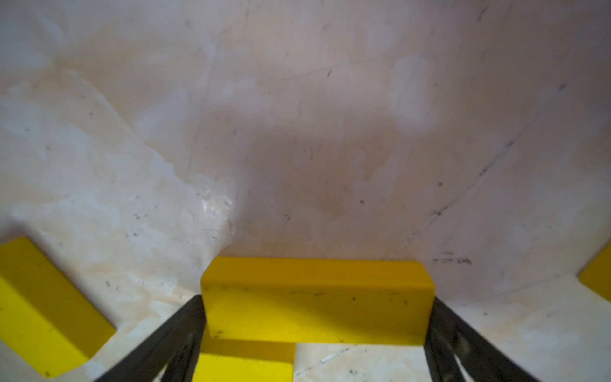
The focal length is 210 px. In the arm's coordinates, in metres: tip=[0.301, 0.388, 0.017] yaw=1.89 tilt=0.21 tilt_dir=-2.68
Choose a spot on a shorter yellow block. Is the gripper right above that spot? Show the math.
Shorter yellow block: pixel (232, 361)
Where the gripper would land: (306, 311)
Error right in the picture: about -0.031 m
Error up in the picture: about -0.016 m
Picture right, in the arm's axes = (cos(yaw), sin(yaw)) = (cos(1.89), sin(1.89)) = (-0.314, 0.949)
Picture up, in the arm's axes = (-sin(yaw), cos(yaw)) = (-0.949, -0.314)
Move = error right * picture right + error up * picture up = -0.031 * (-0.314, 0.949) + (-0.016) * (-0.949, -0.314) = (0.025, -0.024) m
New position = tip + move = (0.301, 0.388) + (0.025, -0.024) = (0.326, 0.364) m
Length of the move = sqrt(0.025^2 + (-0.024)^2) = 0.035 m
Lined up (within 0.02 m)? 0.035 >= 0.02, so no
